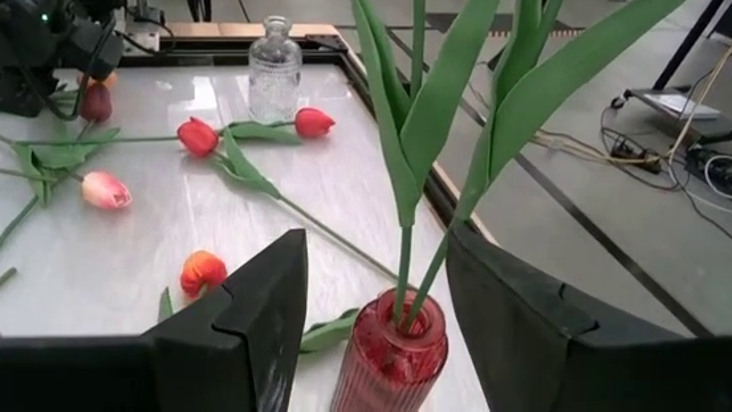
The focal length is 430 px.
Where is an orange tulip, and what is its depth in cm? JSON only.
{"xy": [203, 272], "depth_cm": 33.6}
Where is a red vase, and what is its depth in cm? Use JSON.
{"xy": [394, 359], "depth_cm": 20.9}
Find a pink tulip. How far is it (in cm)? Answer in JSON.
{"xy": [106, 194], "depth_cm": 39.3}
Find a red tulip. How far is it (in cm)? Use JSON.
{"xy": [312, 122], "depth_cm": 53.5}
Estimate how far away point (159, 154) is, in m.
0.485
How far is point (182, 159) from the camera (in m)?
0.482
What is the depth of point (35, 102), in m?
0.411
